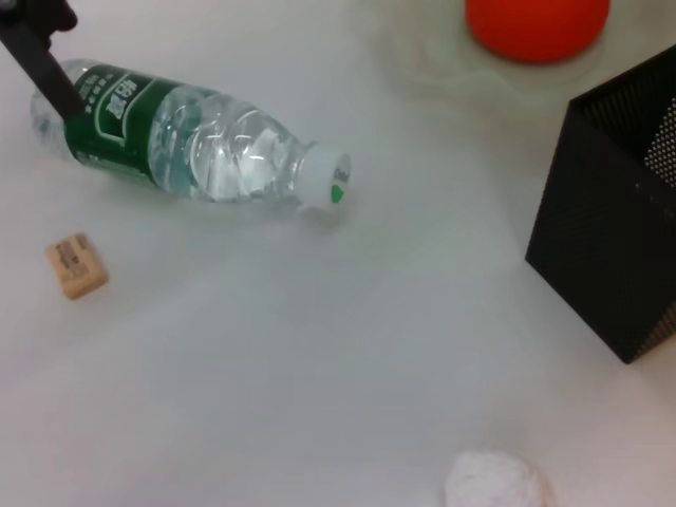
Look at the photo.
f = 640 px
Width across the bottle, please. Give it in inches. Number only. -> 2.3
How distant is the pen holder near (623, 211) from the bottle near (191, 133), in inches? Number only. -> 8.2
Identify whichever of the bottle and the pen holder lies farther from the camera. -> bottle
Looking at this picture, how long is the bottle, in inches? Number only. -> 7.2
